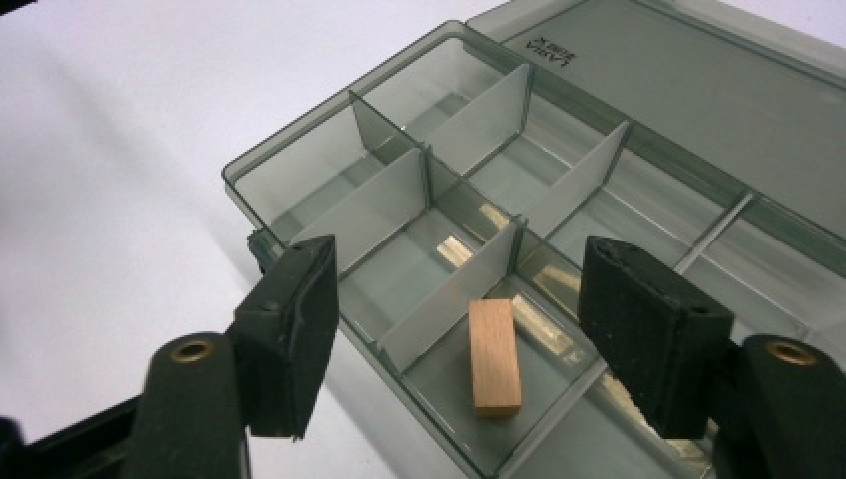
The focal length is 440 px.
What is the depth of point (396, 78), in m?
0.20
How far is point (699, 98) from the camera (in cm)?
21.8
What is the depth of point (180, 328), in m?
0.18
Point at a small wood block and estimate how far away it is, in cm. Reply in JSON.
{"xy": [495, 370], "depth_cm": 13.8}
